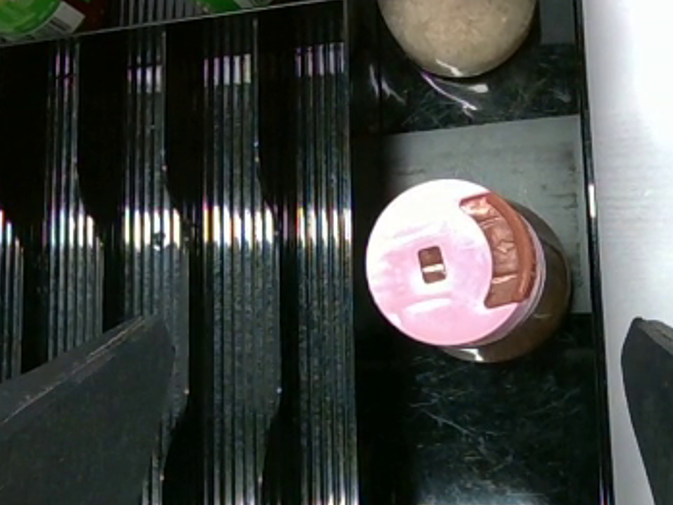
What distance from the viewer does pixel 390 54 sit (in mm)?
328

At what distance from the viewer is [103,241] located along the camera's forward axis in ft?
1.168

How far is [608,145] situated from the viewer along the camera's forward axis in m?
0.300

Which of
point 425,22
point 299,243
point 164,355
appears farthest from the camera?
point 299,243

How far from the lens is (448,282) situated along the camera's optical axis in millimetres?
206

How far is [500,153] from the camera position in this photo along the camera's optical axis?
1.023ft

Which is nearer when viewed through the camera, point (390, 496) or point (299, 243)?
point (390, 496)

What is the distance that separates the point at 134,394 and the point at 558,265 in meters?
0.176

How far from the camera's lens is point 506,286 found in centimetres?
20.3

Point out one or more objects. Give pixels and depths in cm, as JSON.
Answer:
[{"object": "pink-capped bottle", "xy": [448, 268], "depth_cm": 20.7}]

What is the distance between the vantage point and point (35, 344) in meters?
0.363

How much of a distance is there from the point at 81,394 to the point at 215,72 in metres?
0.254

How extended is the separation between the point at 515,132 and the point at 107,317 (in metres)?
0.200

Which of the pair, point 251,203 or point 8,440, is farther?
point 251,203

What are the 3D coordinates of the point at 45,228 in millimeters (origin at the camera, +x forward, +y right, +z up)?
(368, -137, 12)

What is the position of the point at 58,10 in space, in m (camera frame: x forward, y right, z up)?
(0.343, -0.123, 0.108)

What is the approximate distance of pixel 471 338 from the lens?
0.203 meters

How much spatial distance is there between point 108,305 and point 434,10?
198 mm
